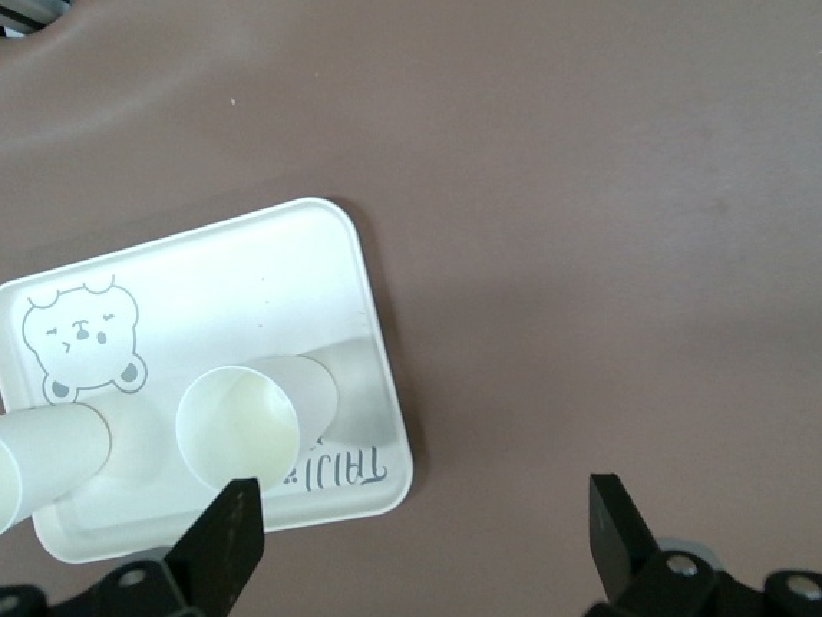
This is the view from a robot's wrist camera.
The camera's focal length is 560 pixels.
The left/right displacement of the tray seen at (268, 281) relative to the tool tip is 12.4 centimetres left.
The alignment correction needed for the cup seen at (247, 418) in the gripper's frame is 14.1 centimetres left and 6.3 centimetres down.
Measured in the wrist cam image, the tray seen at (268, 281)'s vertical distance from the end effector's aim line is 3.4 centimetres up.
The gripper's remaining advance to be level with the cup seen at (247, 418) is 22.7 centimetres.
